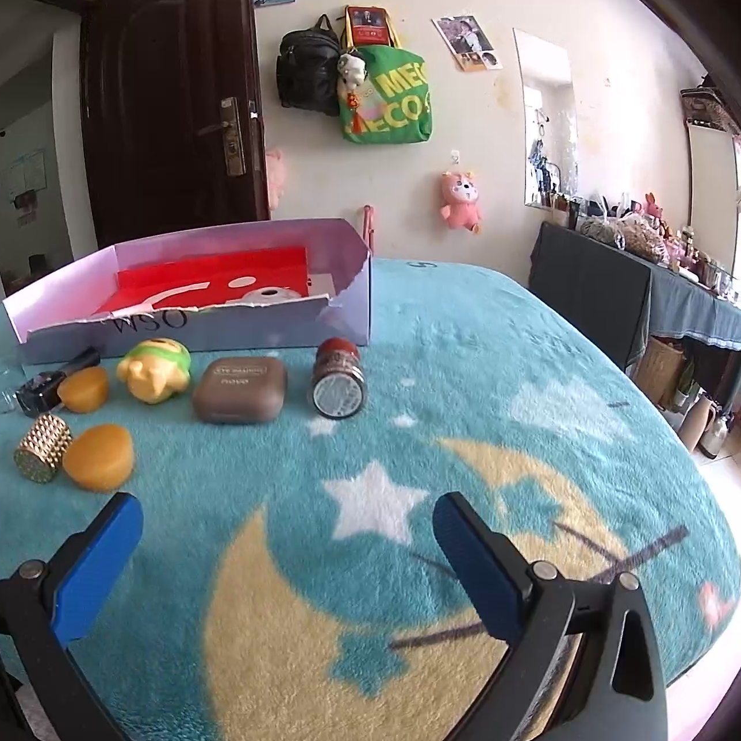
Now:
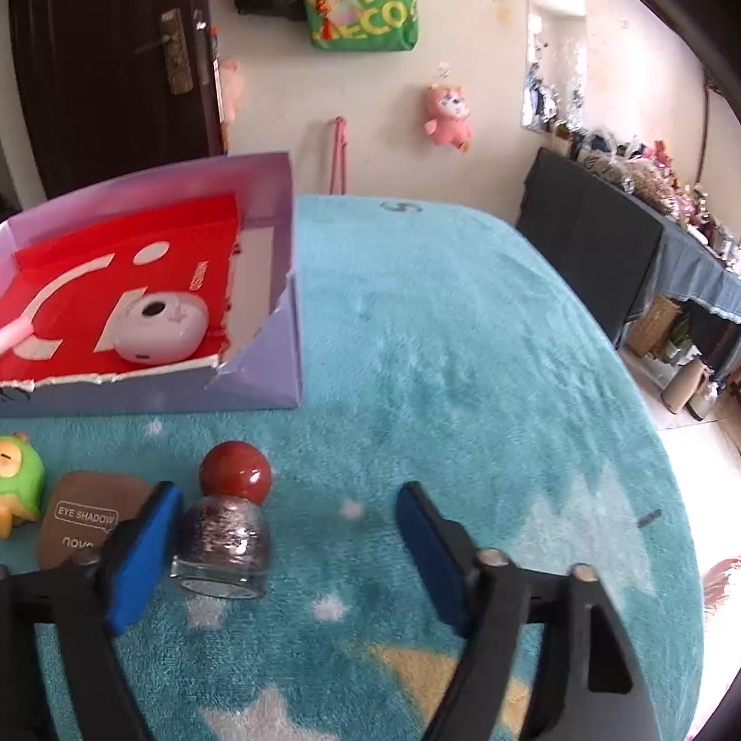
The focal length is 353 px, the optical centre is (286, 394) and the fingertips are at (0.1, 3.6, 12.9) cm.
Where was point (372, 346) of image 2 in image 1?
[408, 325]
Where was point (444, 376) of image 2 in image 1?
[455, 336]
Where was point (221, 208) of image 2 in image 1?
[293, 256]
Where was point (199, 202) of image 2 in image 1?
[276, 251]
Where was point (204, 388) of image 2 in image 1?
[316, 320]
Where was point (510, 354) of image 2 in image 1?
[499, 330]
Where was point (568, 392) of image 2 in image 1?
[541, 347]
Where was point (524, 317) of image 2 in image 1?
[510, 316]
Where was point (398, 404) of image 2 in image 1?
[427, 345]
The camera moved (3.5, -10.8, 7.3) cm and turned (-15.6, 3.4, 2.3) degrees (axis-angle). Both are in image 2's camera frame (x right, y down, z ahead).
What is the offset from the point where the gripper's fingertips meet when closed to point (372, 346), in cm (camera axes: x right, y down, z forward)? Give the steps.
Same point in image 1: (408, 325)
Lens distortion: small
With the camera's turn undone = (408, 325) rotated by (15.6, -3.4, -2.3) degrees = (391, 214)
Shift in y = 214 - 346 = -132 px
Pixels from centre = 214 - 394 = -180 px
Depth = (focal length * move down - pixels from centre * move ahead) / shift = (353 * (-10.8) - (-180) * 7.3) / (-132) = (-3812.4 - (-1314)) / (-132) = -2498.4 / (-132) = 18.9 cm
Right of the camera = (x - centre x) * depth / focal length = (372 - 286) * 18.9 / 353 = 4.6 cm
Down from the camera = (y - centre y) * depth / focal length = (346 - 394) * 18.9 / 353 = -2.6 cm
From the fingertips = (right, down, depth) - fingertips = (4.6, -2.6, 18.9) - (0.1, 3.6, 12.9) = (4.5, -6.2, 6.0) cm
If I closed now, would that point be between the fingertips? no
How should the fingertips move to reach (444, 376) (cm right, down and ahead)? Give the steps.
Same point in image 1: (455, 336)
Lens distortion: noticeable, but triangulation still works here
With the camera's turn undone = (455, 336) rotated by (15.6, -3.4, -2.3) degrees = (439, 226)
Shift in y = 226 - 376 = -150 px
Pixels from centre = 226 - 394 = -168 px
Depth = (focal length * move down - pixels from centre * move ahead) / shift = (353 * (-10.8) - (-168) * 7.3) / (-150) = (-3812.4 - (-1226.4)) / (-150) = -2586 / (-150) = 17.2 cm
Right of the camera ~ 8.3 cm
Down from the camera ~ -0.9 cm
From the fingertips = (right, down, depth) - fingertips = (8.3, -0.9, 17.2) - (0.1, 3.6, 12.9) = (8.2, -4.5, 4.3) cm
If I closed now, would that point be between the fingertips? no
